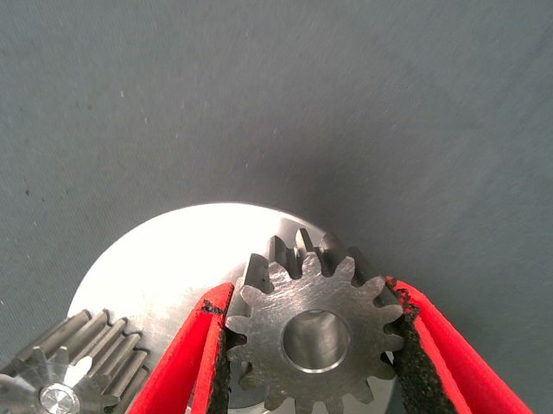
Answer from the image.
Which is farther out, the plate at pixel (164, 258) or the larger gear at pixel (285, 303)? The plate lies farther out.
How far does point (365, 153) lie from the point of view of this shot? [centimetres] It's roughly 13 cm from the lens.
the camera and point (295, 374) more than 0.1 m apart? No.
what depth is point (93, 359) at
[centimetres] Maybe 11 cm.
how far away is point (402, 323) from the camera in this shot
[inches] About 3 in.
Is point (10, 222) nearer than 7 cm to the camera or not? No.
